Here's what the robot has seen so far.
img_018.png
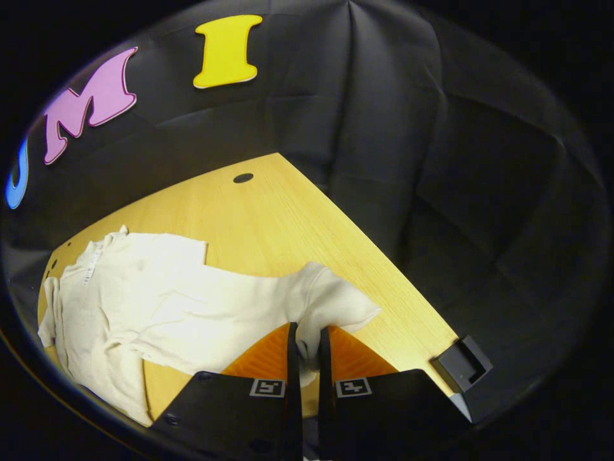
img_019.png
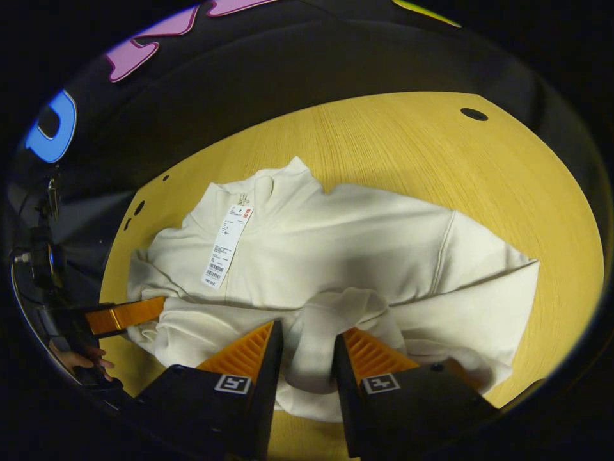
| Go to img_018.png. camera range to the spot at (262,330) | 16.6 centimetres |
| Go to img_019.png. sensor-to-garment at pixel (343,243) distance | 18.2 centimetres |
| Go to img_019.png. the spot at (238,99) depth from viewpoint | 31.6 centimetres |
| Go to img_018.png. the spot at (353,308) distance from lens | 15.0 centimetres |
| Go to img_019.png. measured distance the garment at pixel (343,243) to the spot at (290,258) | 5.4 centimetres |
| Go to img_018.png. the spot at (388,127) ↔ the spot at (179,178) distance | 60.5 centimetres |
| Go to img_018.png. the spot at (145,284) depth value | 21.7 centimetres |
